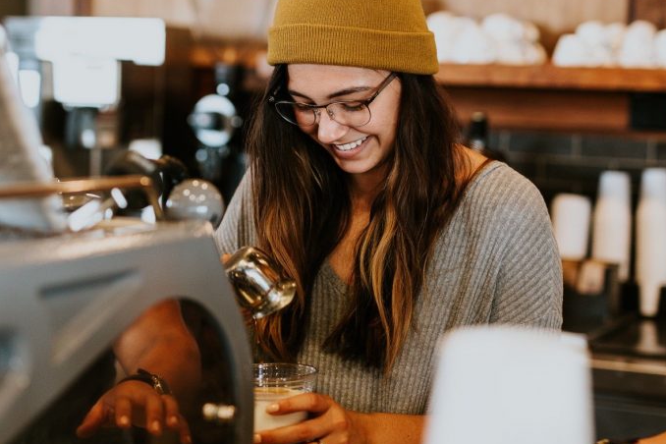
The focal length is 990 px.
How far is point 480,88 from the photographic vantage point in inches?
123

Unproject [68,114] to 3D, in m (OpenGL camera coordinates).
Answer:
(-0.84, 0.34, -3.13)

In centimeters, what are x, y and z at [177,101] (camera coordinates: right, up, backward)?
(-53, 41, -334)

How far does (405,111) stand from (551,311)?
1.18ft

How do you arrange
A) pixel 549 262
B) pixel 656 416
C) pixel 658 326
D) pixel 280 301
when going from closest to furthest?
1. pixel 280 301
2. pixel 549 262
3. pixel 656 416
4. pixel 658 326

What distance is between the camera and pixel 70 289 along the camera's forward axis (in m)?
0.64

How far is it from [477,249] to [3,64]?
0.90 m

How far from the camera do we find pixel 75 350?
2.09 feet

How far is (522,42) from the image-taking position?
291 cm

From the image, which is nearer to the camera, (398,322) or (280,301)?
(280,301)

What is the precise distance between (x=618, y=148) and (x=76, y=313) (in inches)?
107

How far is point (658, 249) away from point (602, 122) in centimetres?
42

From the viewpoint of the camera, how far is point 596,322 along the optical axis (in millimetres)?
2751

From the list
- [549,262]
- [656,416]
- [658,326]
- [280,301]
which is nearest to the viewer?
[280,301]

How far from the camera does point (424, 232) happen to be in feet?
4.87

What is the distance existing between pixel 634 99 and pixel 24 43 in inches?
76.4

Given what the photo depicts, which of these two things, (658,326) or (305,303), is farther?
(658,326)

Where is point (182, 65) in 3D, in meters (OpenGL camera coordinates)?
(-0.51, 0.53, -3.33)

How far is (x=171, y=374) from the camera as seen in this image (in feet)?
2.97

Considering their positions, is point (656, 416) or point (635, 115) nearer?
point (656, 416)

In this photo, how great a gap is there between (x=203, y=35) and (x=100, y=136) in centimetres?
55

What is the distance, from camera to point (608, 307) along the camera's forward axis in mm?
2762

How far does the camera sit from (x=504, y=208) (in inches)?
57.0
